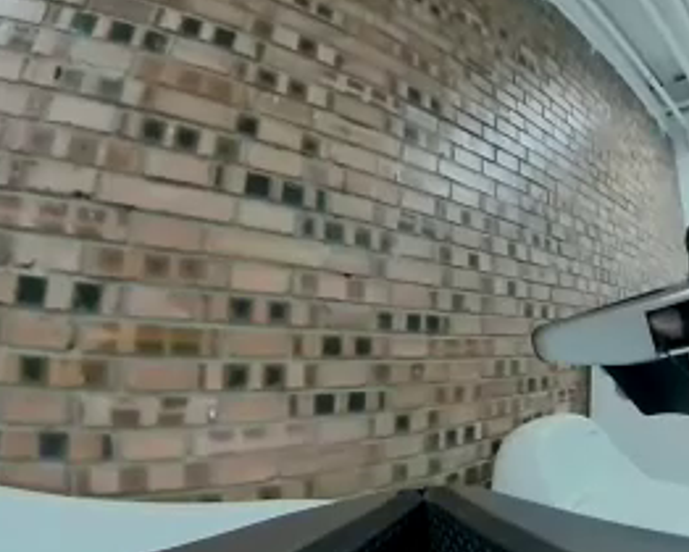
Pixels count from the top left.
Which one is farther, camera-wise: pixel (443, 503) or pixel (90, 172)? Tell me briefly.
I think pixel (90, 172).
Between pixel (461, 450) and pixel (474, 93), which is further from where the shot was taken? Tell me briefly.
Looks like pixel (474, 93).
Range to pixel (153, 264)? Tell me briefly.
That's 650 mm.
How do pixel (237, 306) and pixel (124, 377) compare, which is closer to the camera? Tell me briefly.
Pixel (124, 377) sits closer.
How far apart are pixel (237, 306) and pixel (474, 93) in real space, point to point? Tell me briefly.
941 mm or so.
